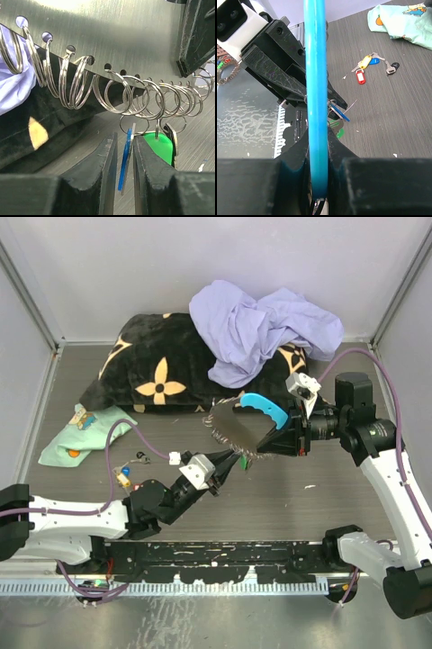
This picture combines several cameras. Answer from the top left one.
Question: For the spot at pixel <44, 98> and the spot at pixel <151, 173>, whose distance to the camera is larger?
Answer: spot at pixel <44, 98>

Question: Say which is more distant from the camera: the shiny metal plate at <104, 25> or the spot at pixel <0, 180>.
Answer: shiny metal plate at <104, 25>

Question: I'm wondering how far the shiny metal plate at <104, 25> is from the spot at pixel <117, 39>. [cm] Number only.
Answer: 0.9

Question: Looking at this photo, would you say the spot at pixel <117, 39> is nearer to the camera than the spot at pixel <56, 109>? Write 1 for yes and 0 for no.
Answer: 1

